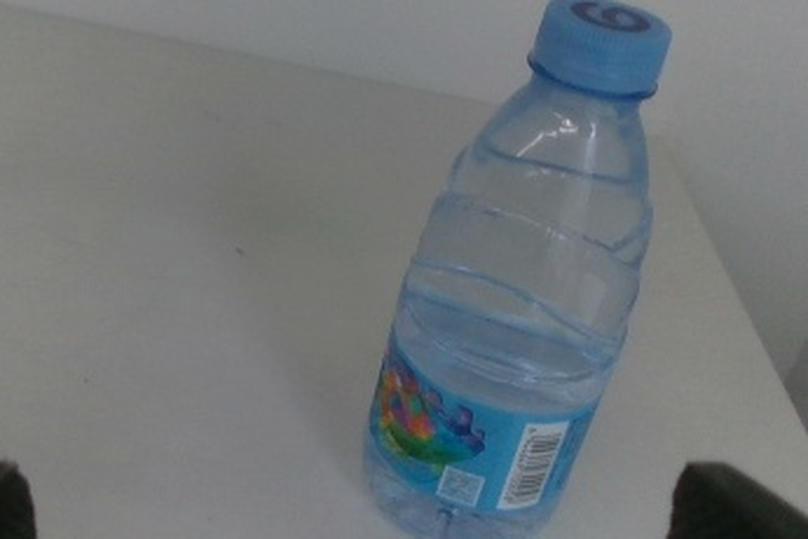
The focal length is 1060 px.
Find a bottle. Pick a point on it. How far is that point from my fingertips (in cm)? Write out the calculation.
Where the fingertips would meet: pixel (360, 528), depth: about 11.9 cm
Bottle: pixel (523, 275), depth: about 26.7 cm
Ahead = object depth - fingertip depth = 26.7 - 11.9 = 14.8 cm
Right of the fingertips: about 4.9 cm
Down from the fingertips: about -2.4 cm
Total distance = sqrt(ahead^2 + right^2 + down^2) = sqrt(14.8^2 + 4.9^2 + (-2.4)^2) = 15.8 cm
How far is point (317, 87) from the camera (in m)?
0.60
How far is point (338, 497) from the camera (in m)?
0.33
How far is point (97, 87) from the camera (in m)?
0.54
